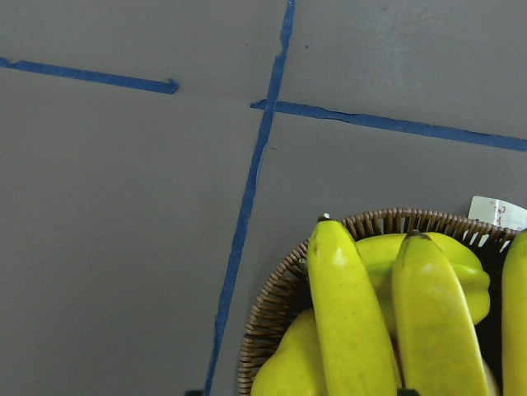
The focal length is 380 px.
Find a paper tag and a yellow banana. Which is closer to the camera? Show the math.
Paper tag: at (492, 210), depth ≈ 29.0 cm
Yellow banana: at (441, 360), depth ≈ 18.4 cm
Depths: 18.4 < 29.0
Closer to the camera: yellow banana
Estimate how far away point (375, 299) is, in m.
0.206
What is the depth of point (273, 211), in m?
0.321
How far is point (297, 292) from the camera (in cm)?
28.1
